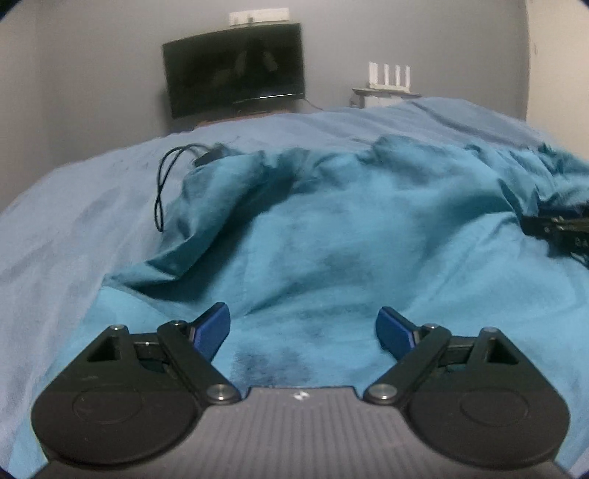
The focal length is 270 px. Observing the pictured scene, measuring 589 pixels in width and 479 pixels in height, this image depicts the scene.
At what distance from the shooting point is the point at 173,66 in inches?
44.82

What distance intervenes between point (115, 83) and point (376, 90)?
1.62 metres

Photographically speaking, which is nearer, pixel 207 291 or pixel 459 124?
pixel 207 291

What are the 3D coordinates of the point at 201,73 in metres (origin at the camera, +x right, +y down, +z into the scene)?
(-0.519, -0.969, 1.202)

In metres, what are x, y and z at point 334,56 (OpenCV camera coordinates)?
(0.219, -1.177, 1.343)

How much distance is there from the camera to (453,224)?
0.17 metres

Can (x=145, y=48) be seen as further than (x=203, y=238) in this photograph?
Yes

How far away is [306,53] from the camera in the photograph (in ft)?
4.33

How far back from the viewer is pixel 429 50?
1328 millimetres

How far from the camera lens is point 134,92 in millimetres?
1299

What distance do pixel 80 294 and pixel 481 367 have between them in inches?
11.00

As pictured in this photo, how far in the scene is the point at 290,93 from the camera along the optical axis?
135.0cm

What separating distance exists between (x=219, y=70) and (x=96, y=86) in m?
0.91

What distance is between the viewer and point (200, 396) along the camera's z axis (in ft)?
0.20

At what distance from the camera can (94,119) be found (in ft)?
4.34

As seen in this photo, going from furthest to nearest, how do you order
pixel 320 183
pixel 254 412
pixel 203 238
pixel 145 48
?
pixel 145 48 > pixel 320 183 > pixel 203 238 > pixel 254 412

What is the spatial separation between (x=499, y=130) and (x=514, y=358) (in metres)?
0.64
